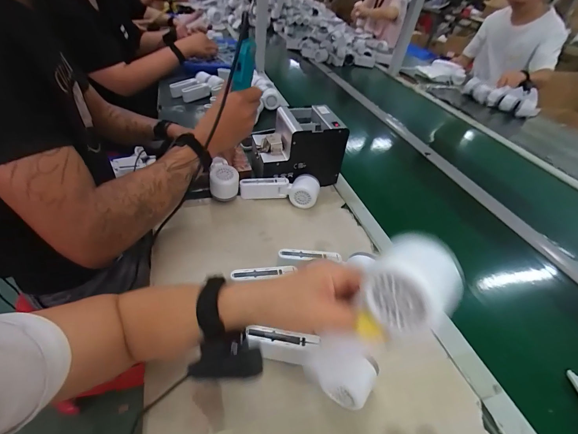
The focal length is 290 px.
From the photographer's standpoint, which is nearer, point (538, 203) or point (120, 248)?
point (120, 248)

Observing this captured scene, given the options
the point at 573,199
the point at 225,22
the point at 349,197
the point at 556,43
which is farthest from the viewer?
the point at 225,22

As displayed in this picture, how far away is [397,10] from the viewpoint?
1.729 m

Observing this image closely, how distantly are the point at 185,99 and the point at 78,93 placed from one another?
0.444m

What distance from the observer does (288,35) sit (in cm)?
173.1

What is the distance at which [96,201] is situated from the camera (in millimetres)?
362

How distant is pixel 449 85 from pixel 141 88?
4.206 ft

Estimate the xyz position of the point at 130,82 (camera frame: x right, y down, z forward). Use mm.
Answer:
(-551, -465, 982)

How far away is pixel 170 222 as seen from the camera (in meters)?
0.545

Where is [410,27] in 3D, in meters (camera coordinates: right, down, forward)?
(0.508, -0.801, 1.278)

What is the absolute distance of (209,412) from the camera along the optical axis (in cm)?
33.2

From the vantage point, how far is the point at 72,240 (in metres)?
0.353

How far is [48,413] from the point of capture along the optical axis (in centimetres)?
81.7

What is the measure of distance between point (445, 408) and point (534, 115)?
1.218 metres

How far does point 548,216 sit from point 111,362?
1.096 meters

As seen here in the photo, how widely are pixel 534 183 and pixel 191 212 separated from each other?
0.999 metres

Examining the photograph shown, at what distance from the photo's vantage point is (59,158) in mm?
336

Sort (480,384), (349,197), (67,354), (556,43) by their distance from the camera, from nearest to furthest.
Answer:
(67,354) < (480,384) < (349,197) < (556,43)

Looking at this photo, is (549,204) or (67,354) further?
(549,204)

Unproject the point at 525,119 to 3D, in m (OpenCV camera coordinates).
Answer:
(0.879, -0.366, 1.152)

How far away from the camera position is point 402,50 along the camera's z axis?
1.320m

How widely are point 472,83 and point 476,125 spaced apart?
1.042 ft

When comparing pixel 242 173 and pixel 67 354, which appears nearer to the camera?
pixel 67 354
